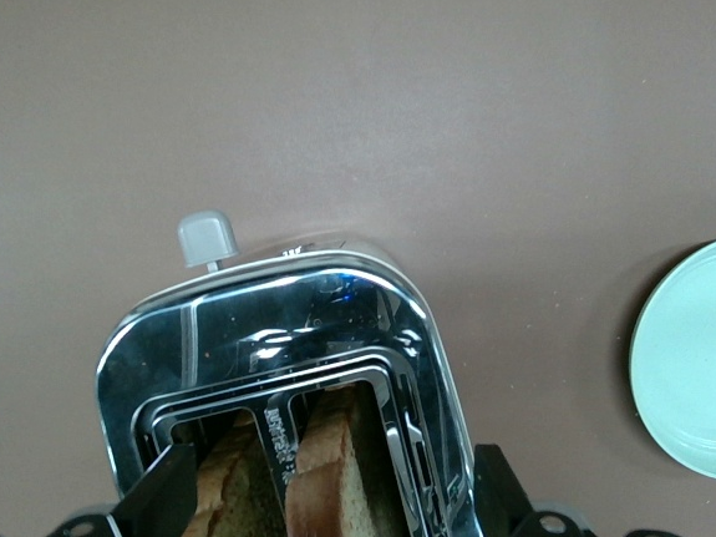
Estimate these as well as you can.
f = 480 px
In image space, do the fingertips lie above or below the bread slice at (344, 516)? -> The fingertips appear above the bread slice at (344, 516) in the photo.
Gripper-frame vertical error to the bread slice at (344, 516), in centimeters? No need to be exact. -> Shift 3 cm down.
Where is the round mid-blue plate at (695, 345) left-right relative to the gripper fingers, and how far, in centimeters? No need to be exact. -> Just about 27 cm right.
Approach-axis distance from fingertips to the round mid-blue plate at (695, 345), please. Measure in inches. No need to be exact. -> 9 in forward.
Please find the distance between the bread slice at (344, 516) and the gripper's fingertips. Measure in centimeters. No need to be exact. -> About 3 cm.
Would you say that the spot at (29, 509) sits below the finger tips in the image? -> Yes.
